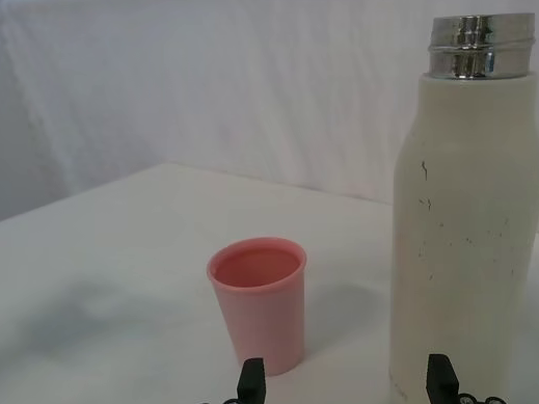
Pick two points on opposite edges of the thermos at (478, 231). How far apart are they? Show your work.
True size ≈ 6.4 cm
Edge pixels: (394, 230), (535, 233)
Size in the image = √((535 − 394)² + (233 − 230)²) = 141 px
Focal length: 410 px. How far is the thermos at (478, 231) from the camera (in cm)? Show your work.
Depth = focal length × true size ÷ size in the image = 410 × 6.4 ÷ 141 = 18.6 cm
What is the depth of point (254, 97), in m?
0.58
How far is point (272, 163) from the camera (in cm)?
62.7
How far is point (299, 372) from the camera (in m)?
0.30
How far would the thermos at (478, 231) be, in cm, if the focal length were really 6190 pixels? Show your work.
Depth = focal length × true size ÷ size in the image = 6190 × 6.4 ÷ 141 = 281.0 cm
